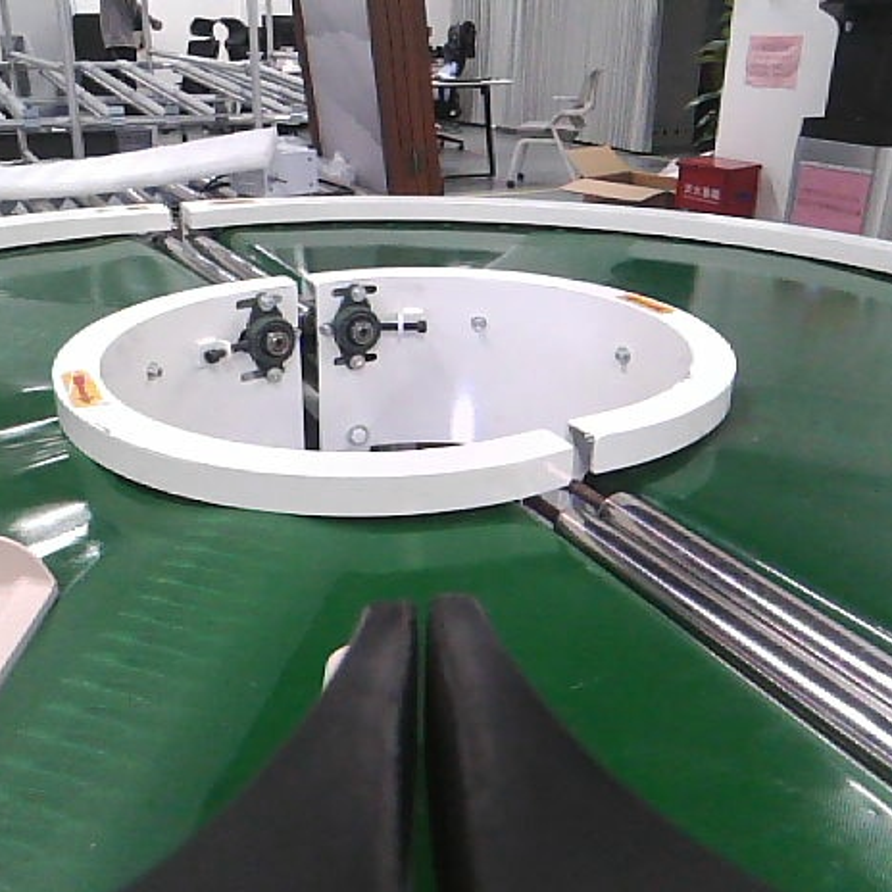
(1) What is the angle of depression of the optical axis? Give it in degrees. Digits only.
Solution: 24
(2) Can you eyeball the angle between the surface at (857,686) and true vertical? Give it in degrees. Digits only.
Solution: 88
